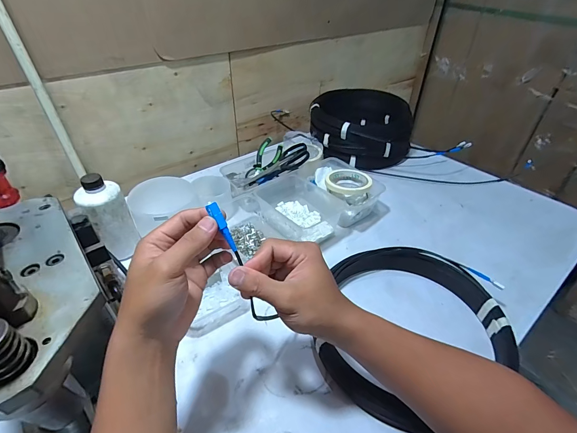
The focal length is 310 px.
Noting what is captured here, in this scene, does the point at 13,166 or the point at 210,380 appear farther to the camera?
the point at 13,166

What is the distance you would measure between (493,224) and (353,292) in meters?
0.368

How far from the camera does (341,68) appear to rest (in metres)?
1.129

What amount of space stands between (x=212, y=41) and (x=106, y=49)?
0.255 m

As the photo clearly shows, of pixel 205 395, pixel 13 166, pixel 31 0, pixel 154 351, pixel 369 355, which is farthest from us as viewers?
pixel 13 166

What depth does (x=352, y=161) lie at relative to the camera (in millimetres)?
828

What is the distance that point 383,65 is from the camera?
1.295m

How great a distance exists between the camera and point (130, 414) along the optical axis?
0.775 feet

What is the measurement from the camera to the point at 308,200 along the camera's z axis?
0.729 metres

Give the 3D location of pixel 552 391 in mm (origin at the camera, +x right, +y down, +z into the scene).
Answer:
(929, 617, 1073)

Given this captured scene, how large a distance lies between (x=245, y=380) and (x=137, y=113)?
68.2 cm

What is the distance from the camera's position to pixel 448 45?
1291 mm

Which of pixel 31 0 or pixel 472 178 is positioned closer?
pixel 31 0

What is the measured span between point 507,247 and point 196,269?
601mm

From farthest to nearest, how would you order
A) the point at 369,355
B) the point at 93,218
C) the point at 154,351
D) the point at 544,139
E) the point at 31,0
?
the point at 544,139
the point at 31,0
the point at 93,218
the point at 369,355
the point at 154,351

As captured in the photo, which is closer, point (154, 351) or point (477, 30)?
point (154, 351)

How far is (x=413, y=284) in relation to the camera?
533 mm

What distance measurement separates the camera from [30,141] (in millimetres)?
669

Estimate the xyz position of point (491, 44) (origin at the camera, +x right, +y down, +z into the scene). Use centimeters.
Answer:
(74.9, -63.3, 116.1)

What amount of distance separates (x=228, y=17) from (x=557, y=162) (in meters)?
1.241

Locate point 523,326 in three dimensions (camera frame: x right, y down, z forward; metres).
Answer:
(0.362, 0.170, 0.470)

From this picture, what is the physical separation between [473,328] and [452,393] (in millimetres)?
238

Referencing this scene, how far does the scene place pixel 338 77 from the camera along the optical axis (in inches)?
44.79
